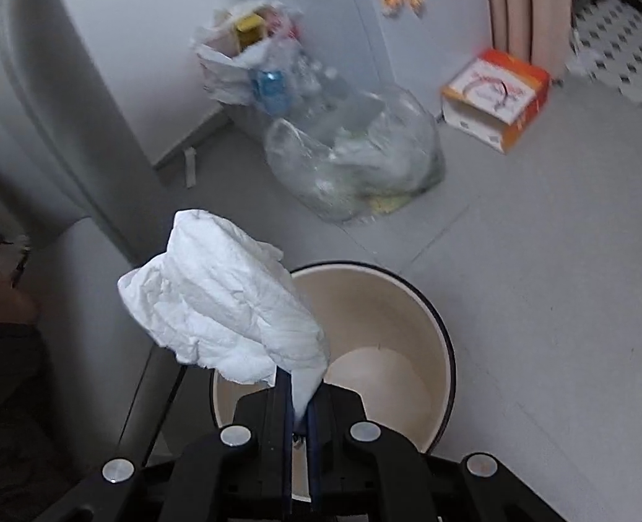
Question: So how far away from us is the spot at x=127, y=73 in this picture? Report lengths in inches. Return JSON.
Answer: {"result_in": 35.6}

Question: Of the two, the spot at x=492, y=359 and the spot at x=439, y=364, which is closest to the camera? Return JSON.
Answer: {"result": "spot at x=439, y=364"}

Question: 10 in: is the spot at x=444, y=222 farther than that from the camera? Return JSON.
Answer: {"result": true}

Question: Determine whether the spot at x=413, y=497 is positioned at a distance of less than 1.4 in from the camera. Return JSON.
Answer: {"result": false}

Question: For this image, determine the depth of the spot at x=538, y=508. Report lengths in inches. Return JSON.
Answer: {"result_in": 2.1}

